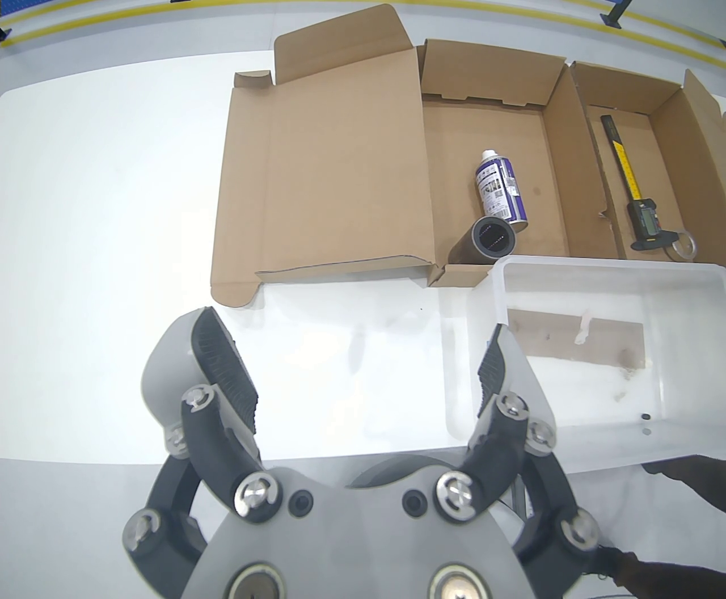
Of point <139, 107> and the cylinder near <488, 239>, the lower depth value goes to the cylinder near <488, 239>.
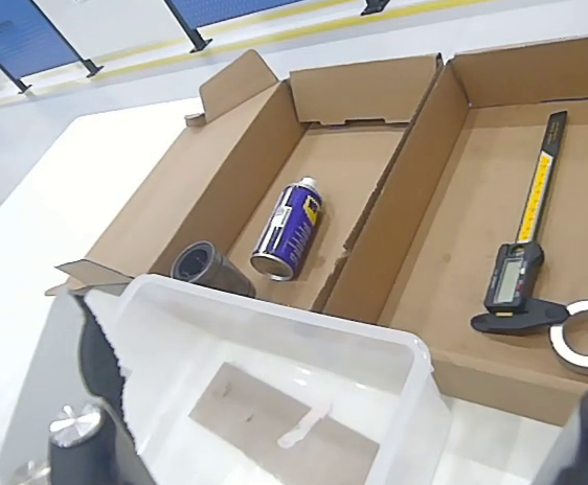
Of point <225, 471> and point <1, 367>, the lower depth value goes to point <225, 471>.
